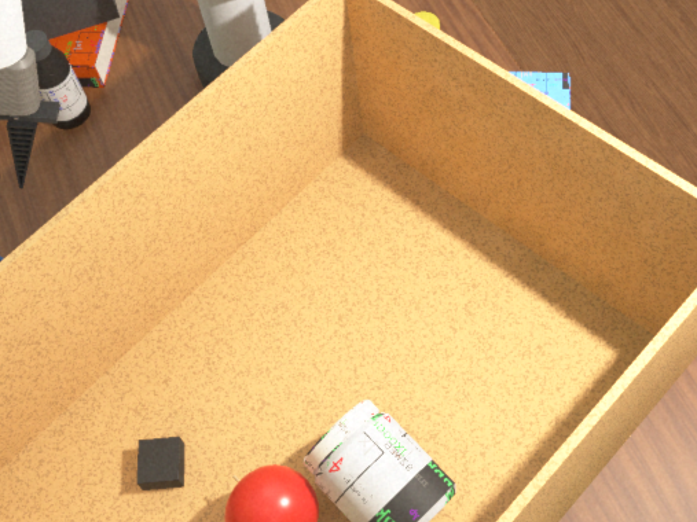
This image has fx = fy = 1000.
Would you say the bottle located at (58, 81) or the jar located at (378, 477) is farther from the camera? Looks like the bottle.
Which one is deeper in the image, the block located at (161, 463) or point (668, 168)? I think point (668, 168).
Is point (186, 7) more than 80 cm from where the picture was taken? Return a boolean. True
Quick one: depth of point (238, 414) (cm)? It's 89.6 cm away.
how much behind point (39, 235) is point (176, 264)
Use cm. Around 16.4 cm, I think.
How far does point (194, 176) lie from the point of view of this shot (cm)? Roughly 85.2 cm.
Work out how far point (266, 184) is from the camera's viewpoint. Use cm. Roughly 94.9 cm.
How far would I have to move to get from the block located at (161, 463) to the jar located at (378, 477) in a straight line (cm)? Approximately 20.5 cm.
